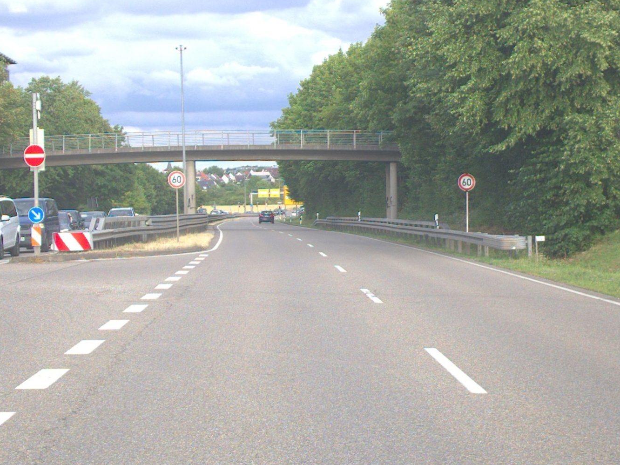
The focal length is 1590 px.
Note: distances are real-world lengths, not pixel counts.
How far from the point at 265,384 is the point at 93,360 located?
263 cm

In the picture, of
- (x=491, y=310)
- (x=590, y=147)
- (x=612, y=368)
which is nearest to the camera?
(x=612, y=368)

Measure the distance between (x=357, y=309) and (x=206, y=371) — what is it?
8.51 meters

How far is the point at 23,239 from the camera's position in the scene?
4918cm

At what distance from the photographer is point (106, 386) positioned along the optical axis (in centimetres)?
1340

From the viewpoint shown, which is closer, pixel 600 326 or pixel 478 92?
pixel 600 326

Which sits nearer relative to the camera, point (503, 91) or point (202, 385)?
point (202, 385)

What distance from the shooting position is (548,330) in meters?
19.3

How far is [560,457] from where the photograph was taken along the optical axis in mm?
9715

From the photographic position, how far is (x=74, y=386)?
13312 millimetres

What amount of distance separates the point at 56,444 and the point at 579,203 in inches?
1560

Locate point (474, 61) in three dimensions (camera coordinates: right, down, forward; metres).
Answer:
(4.88, -5.05, 47.43)

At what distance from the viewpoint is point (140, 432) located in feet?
34.7

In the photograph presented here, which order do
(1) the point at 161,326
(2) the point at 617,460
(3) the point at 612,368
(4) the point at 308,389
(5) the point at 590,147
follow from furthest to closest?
(5) the point at 590,147
(1) the point at 161,326
(3) the point at 612,368
(4) the point at 308,389
(2) the point at 617,460

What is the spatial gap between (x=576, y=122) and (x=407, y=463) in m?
38.9

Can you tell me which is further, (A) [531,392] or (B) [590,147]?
(B) [590,147]

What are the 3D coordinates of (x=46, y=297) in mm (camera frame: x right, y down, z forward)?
(-4303, 1047, 26010)

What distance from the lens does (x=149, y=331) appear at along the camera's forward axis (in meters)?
19.1

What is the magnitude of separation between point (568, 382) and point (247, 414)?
12.1 feet

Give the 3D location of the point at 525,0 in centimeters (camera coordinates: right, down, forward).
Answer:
(635, -679, 4710)

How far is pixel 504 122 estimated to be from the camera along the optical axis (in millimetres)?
49567

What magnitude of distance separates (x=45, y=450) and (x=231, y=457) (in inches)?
46.9

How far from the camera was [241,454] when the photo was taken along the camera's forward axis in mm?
9772
